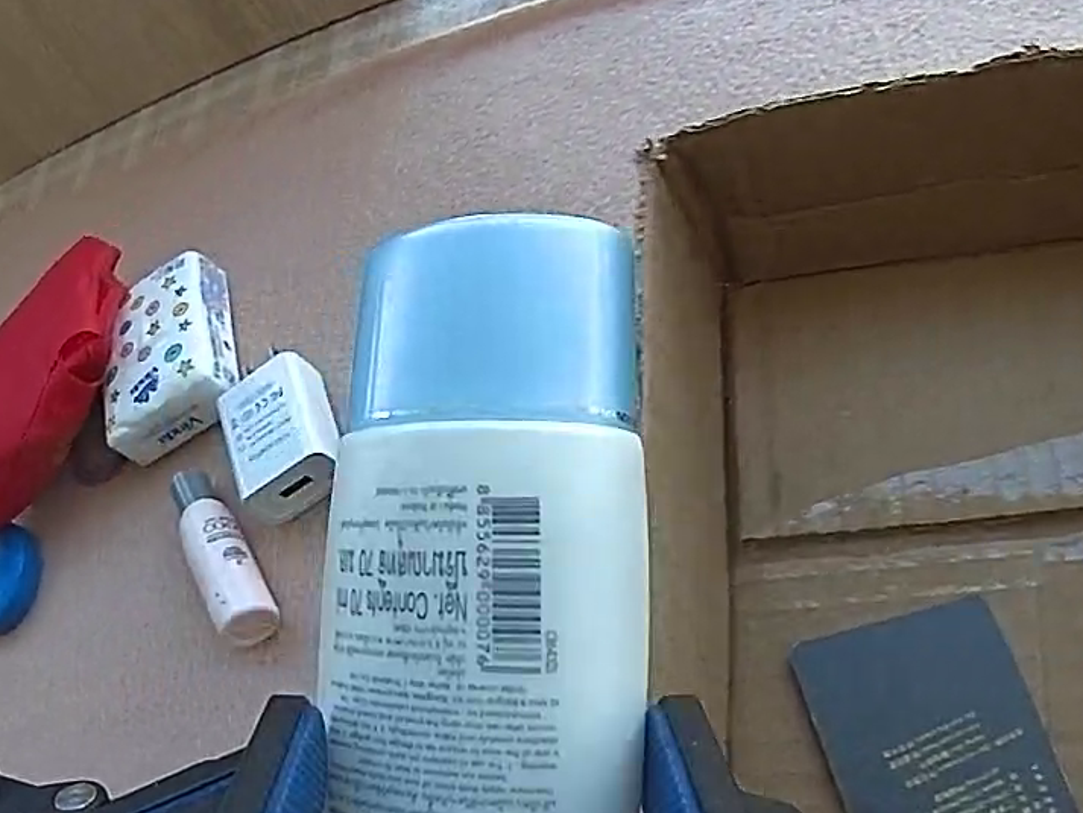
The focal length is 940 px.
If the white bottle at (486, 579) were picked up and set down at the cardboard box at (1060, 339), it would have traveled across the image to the right.
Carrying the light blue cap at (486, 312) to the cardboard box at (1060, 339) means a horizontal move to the right in the frame.
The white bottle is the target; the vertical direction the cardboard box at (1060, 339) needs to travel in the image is down.
